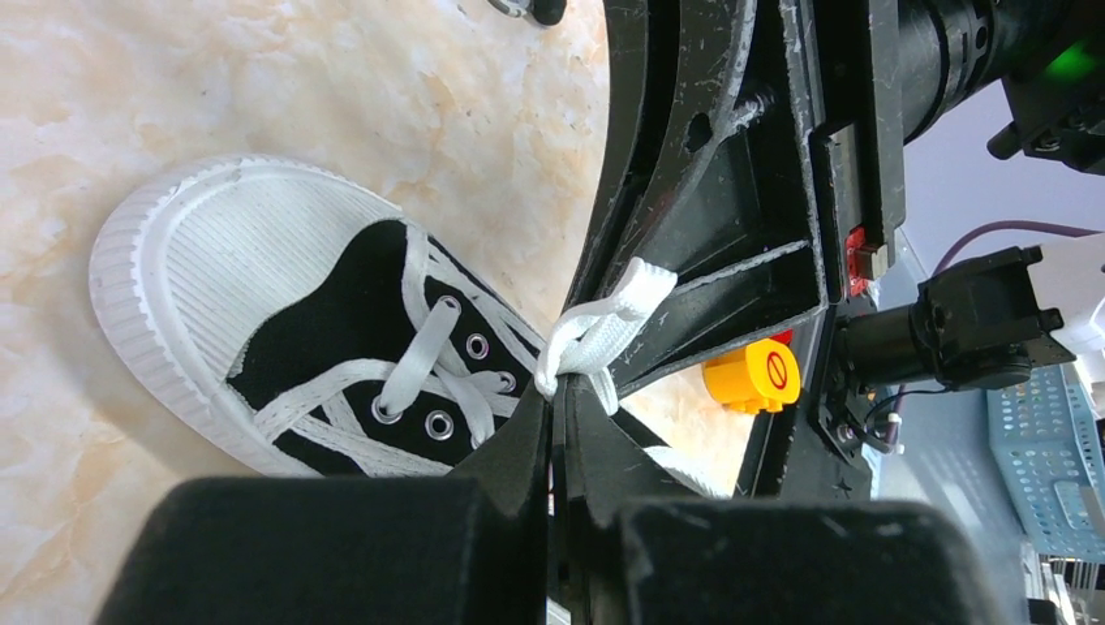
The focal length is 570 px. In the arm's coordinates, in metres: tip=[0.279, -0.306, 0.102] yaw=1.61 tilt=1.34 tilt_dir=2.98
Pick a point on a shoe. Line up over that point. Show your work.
Shoe: at (301, 324)
Where the gripper would land: (561, 385)
Error right in the picture ≈ -0.055 m
Error up in the picture ≈ 0.017 m
Picture right, in the arm's axes = (cos(yaw), sin(yaw)) = (cos(1.61), sin(1.61)) = (-0.039, 0.999)
Picture up, in the arm's axes = (-sin(yaw), cos(yaw)) = (-0.999, -0.039)
Move = error right × picture right + error up × picture up = -0.055 × (-0.039, 0.999) + 0.017 × (-0.999, -0.039) = (-0.015, -0.056) m
New position = tip + move = (0.279, -0.306) + (-0.015, -0.056) = (0.264, -0.362) m
Length of the move = √((-0.015)² + (-0.056)²) = 0.058 m
Lined up to begin with (within 0.02 m)? 0.058 ≥ 0.02, so no
